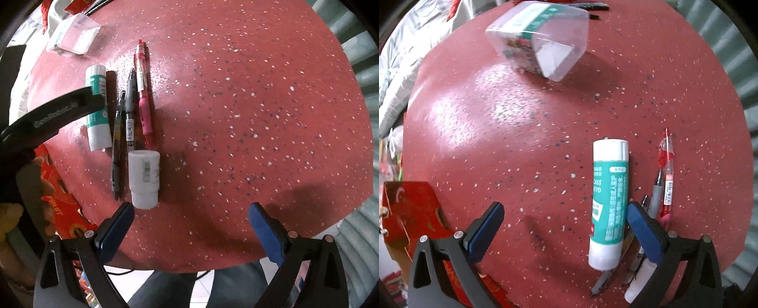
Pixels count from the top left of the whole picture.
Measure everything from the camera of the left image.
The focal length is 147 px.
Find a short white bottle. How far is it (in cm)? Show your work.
Location: (144, 179)
Opposite edges: (128, 180), (159, 180)
Size in the image = 159 - 128 = 31 px
Actual size ~ 3.4 cm
Depth = focal length * actual size / size in the image = 147 * 3.4 / 31 = 16.1 cm
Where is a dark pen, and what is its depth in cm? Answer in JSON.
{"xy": [117, 142], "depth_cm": 17.2}
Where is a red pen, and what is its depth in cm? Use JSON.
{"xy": [143, 95], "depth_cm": 15.6}
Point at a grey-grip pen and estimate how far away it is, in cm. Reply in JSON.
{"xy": [129, 106], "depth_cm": 15.9}
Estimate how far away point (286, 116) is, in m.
0.140
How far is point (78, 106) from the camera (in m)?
0.085
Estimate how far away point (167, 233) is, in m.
0.203
